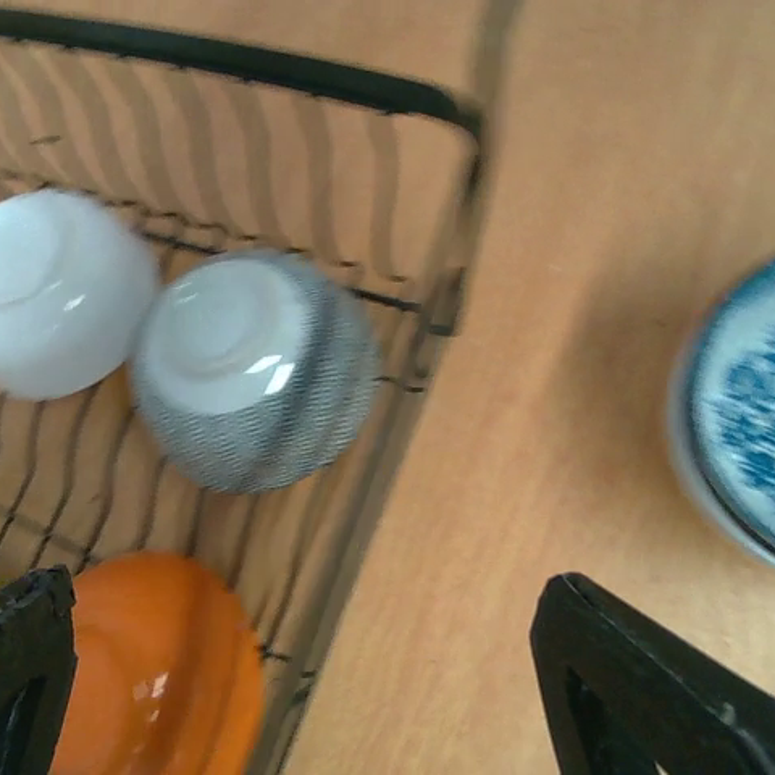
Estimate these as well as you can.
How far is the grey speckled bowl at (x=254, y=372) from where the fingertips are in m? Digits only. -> 0.155
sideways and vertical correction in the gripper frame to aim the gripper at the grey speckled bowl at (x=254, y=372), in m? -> left: 0.021; down: 0.031
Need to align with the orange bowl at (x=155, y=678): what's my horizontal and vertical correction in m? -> left: 0.056; down: 0.129
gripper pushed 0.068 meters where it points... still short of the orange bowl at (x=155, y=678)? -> yes
